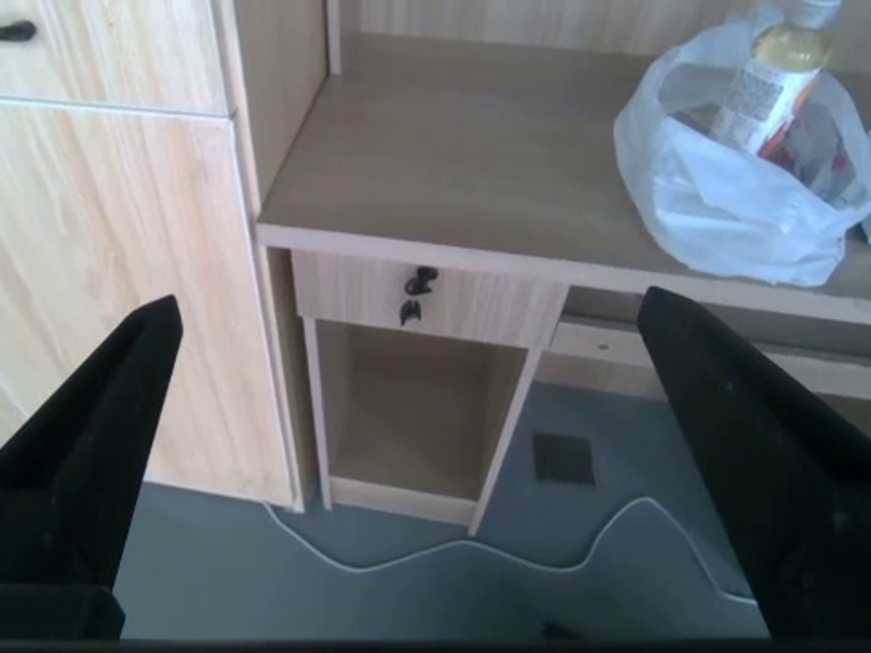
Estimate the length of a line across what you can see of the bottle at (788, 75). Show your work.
Real size ≈ 6.1 cm
Endpoints: (752, 57), (810, 87)
Size in pixels = √((810 - 752)² + (87 - 57)²) = 65 px
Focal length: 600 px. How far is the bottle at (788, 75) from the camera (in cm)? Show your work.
Distance from the camera = focal length × real size / size in pixels = 600 × 6.1 / 65 = 56.3 cm
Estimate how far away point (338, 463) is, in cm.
101.0
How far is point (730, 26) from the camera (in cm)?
63.6
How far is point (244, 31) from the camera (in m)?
0.47
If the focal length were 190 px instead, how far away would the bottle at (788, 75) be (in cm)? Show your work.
Distance from the camera = focal length × real size / size in pixels = 190 × 6.1 / 65 = 17.8 cm
